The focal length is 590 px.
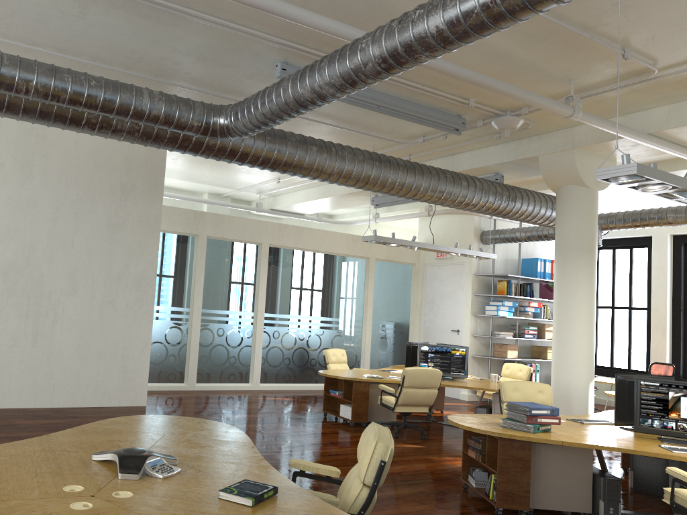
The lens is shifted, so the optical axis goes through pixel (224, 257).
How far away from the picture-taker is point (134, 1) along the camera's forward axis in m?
5.43

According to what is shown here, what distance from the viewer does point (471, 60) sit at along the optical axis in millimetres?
6281

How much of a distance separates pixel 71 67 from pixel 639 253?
18.8m

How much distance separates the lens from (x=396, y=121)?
8.41 metres

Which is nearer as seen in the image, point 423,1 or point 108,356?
point 423,1

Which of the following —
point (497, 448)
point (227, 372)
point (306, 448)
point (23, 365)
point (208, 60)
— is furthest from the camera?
point (227, 372)

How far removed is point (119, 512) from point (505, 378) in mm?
10008

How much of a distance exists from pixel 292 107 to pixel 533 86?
3.52 m

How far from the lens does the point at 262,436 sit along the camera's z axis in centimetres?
781

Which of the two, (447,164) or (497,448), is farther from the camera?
(447,164)

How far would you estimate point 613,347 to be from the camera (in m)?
14.2

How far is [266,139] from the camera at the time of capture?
6811 mm

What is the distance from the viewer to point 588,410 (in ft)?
26.3

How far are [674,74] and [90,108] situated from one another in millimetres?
5934

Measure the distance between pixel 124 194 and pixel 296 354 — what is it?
18.2 feet

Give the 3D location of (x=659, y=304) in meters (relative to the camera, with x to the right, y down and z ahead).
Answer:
(9.60, 1.05, 13.15)

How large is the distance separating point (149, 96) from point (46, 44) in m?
1.86

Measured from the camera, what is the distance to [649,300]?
13497 mm

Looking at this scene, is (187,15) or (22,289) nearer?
(187,15)

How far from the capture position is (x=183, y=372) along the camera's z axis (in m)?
11.5

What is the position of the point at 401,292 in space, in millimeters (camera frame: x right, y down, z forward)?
(4252, 847, 14302)

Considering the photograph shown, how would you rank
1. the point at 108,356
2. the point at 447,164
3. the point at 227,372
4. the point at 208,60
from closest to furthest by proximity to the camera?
the point at 208,60 < the point at 108,356 < the point at 447,164 < the point at 227,372

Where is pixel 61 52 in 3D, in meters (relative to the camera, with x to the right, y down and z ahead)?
(-1.88, -2.36, 6.85)
